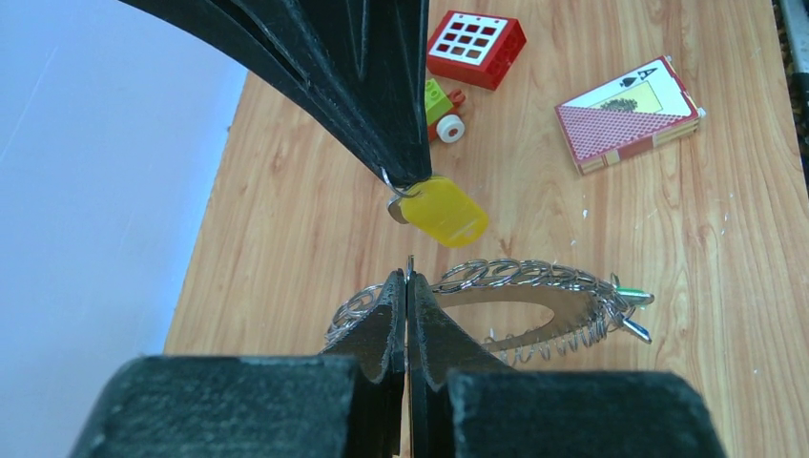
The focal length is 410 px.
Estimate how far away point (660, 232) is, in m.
0.305
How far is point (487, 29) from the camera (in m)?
0.420
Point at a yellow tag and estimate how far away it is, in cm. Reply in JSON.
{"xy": [442, 212], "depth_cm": 15.0}
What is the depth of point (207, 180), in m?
0.685
